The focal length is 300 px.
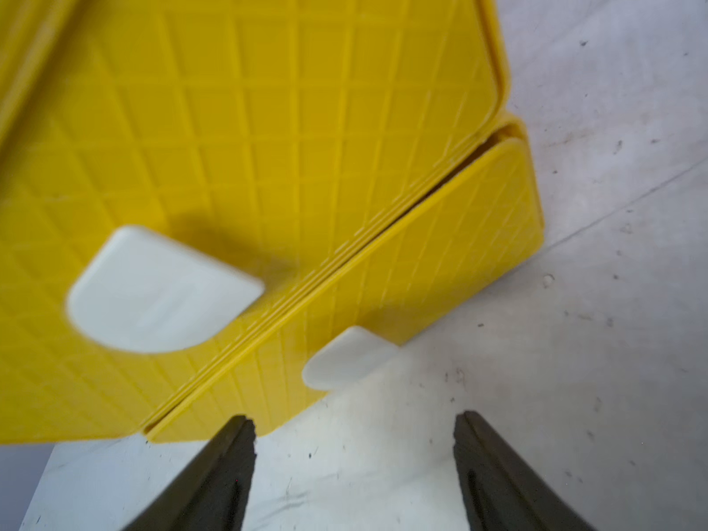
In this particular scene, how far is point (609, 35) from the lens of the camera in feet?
0.486

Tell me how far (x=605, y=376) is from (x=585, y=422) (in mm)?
17

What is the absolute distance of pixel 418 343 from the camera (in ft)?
0.501

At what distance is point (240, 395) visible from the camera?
130 millimetres

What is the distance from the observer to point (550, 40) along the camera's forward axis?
167 millimetres

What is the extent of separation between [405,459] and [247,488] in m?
0.075

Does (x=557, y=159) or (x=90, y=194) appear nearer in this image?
(x=90, y=194)

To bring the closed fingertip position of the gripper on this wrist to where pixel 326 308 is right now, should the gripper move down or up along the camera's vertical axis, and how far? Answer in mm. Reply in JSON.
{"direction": "up", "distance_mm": 35}

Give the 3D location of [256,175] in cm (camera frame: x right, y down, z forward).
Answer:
(-2.0, -1.8, 6.2)

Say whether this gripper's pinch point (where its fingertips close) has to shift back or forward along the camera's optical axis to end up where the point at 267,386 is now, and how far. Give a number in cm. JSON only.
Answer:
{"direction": "forward", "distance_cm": 3.5}

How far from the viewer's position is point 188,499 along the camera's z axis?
0.062 metres

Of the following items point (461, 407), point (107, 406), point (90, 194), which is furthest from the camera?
point (461, 407)

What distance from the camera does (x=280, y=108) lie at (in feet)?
0.179

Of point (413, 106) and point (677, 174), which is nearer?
point (413, 106)

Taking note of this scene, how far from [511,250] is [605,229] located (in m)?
0.042

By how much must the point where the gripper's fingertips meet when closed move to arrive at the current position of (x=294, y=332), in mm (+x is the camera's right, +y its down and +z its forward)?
(-21, -26, 12)

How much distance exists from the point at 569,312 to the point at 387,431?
0.311ft

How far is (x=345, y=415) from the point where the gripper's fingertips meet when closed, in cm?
7.2

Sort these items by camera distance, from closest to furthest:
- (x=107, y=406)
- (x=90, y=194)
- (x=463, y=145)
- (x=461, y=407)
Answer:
1. (x=90, y=194)
2. (x=463, y=145)
3. (x=107, y=406)
4. (x=461, y=407)

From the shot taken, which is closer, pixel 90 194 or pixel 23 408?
pixel 90 194

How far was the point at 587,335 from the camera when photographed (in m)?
0.115

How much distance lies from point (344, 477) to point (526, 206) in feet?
0.471

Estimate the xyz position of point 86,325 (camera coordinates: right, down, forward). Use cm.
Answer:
(-5.9, 1.2, 6.5)

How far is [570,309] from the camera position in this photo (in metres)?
0.121

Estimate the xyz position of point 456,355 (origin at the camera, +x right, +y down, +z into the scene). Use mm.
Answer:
(48, 39, 140)

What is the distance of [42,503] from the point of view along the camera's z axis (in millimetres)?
357
